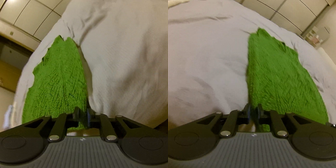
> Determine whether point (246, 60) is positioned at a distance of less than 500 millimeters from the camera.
yes
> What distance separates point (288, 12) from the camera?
1630 millimeters
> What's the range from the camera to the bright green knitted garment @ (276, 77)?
248 millimeters
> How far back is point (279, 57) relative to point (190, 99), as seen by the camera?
239 millimeters
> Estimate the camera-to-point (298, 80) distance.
311 millimeters
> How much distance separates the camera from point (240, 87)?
185 millimeters
